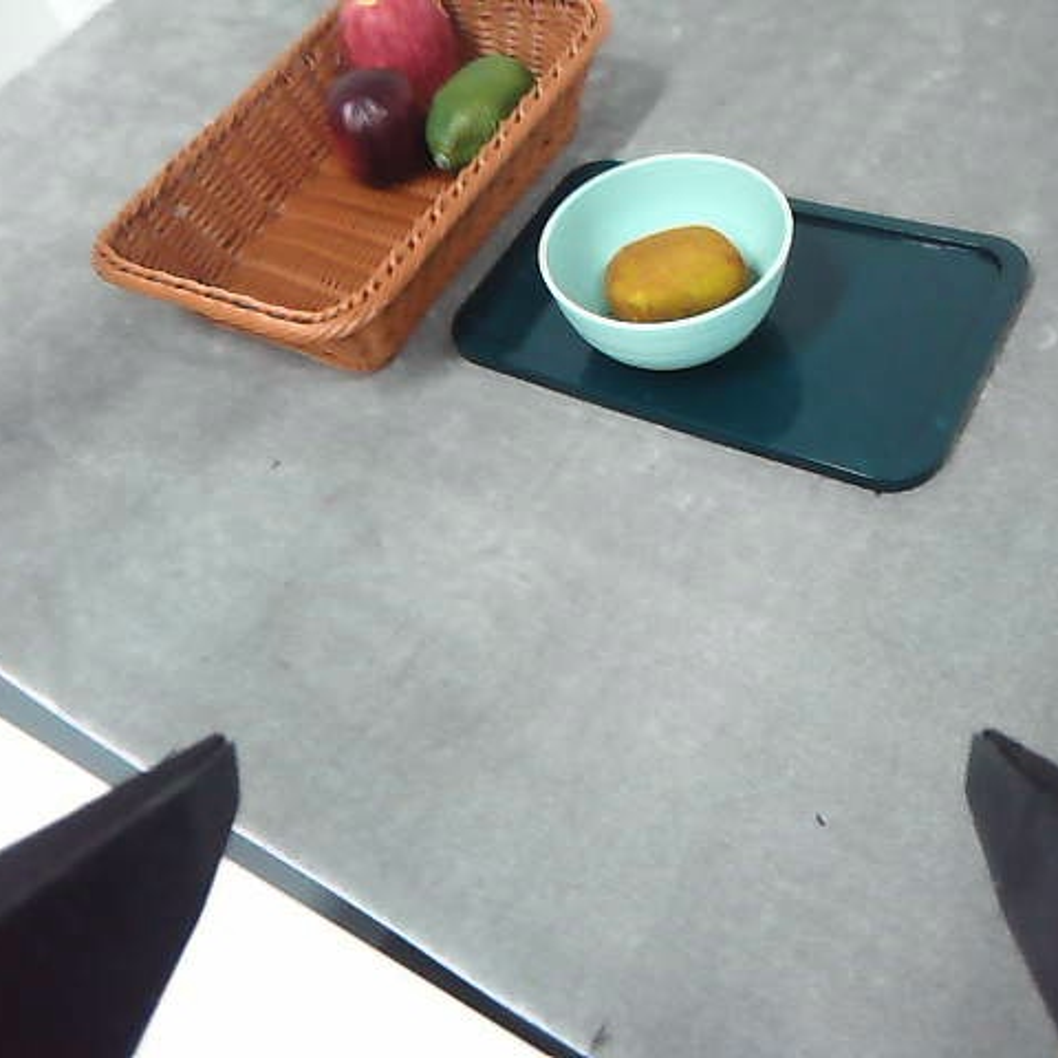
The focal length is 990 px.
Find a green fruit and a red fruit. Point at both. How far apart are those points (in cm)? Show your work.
Green fruit: at (488, 87), depth ≈ 56.4 cm
Red fruit: at (400, 34), depth ≈ 59.3 cm
Offset across the image ≈ 7.1 cm
Depth offset = 59.3 - 56.4 = 2.9 cm
Straight-line distance = sqrt(offset across the image^2 + depth offset^2) = sqrt(7.1^2 + 2.9^2) = 7.7 cm
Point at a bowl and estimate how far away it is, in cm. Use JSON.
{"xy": [660, 192], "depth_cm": 50.6}
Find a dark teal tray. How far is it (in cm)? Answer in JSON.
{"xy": [860, 375], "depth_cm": 47.3}
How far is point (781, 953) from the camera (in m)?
0.342
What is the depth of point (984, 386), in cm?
46.1
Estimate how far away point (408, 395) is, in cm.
52.3
